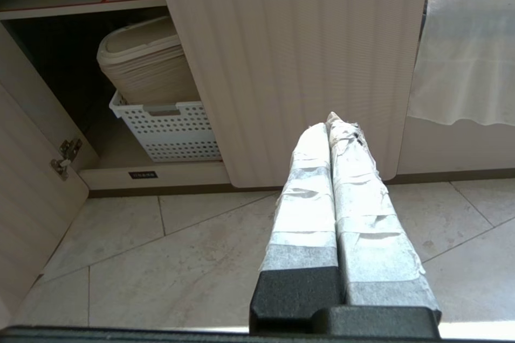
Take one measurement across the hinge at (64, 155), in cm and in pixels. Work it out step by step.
True size ≈ 8.9 cm
Edges: (57, 173), (71, 140)
Size in pixels = sqrt((71 - 57)^2 + (173 - 140)^2) = 36 px
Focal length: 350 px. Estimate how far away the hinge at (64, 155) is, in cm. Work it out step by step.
Depth = focal length * true size / size in pixels = 350 * 8.9 / 36 = 86.5 cm
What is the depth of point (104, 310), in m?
0.74
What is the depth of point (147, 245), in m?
0.85
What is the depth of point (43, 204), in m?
0.78
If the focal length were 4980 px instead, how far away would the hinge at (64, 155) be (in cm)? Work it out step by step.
Depth = focal length * true size / size in pixels = 4980 * 8.9 / 36 = 1231.2 cm
